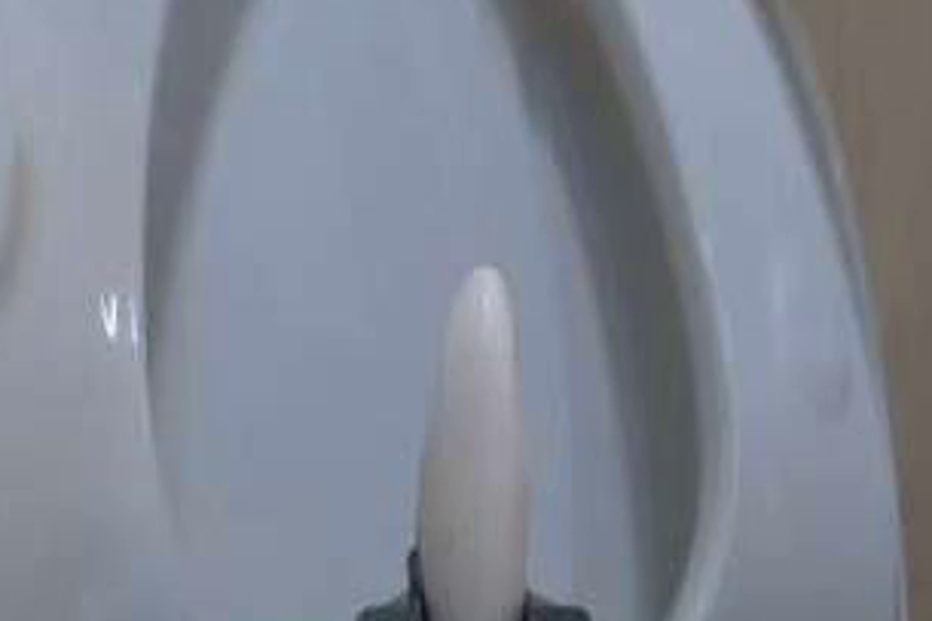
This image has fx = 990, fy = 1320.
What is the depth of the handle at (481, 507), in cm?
18.9
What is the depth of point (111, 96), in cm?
25.8
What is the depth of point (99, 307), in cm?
24.1
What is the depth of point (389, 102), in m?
0.38
